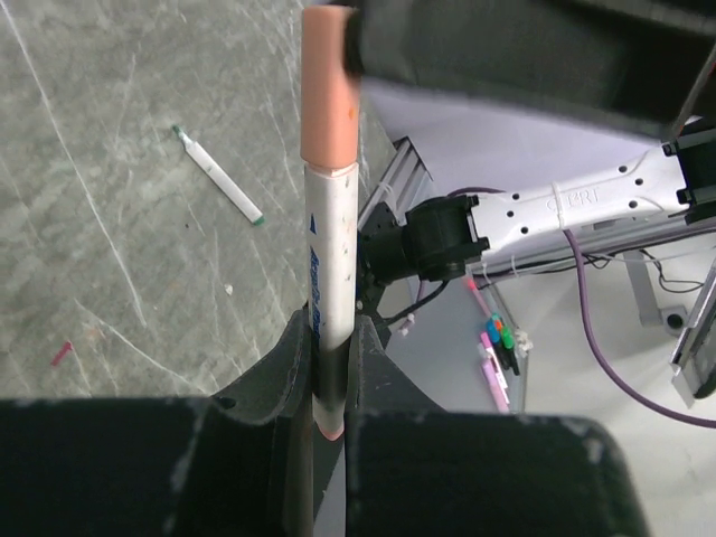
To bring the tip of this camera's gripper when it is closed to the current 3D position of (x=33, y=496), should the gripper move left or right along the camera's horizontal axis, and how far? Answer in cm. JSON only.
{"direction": "left", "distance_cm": 1.6}

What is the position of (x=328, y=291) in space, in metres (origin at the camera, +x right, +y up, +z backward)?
(-0.007, -0.005, -0.110)

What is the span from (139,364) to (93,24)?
10.35 inches

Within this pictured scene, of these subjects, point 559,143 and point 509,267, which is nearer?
point 559,143

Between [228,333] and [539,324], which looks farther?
[539,324]

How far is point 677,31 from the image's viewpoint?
0.095m

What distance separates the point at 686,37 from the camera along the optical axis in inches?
3.78

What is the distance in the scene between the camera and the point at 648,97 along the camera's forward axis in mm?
101

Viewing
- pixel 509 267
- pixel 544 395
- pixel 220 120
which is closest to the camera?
pixel 220 120

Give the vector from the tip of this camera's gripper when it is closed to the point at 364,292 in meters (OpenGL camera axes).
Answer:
(0.015, -0.007, -0.370)

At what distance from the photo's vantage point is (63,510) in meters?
0.029

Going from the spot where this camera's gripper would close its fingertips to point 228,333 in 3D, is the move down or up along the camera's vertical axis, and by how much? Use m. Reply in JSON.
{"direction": "down", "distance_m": 0.035}

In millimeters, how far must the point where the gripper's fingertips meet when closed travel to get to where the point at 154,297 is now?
224

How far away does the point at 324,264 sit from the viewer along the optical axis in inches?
4.18

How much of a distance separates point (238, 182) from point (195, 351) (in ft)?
0.549

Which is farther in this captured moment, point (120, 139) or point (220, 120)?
point (220, 120)

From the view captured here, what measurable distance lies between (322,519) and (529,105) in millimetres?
97

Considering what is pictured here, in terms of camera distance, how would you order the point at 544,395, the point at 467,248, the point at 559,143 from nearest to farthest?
the point at 467,248 < the point at 559,143 < the point at 544,395

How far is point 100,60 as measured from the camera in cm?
33.2

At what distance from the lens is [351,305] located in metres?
0.116

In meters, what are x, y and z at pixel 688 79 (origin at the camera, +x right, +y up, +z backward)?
(0.077, 0.044, -0.100)

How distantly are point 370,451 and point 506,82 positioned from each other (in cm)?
8.6

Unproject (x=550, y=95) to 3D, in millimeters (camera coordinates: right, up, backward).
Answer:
(43, 39, -96)

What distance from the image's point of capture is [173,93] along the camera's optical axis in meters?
0.381

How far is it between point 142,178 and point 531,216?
35.6 cm

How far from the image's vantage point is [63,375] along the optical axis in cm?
26.3
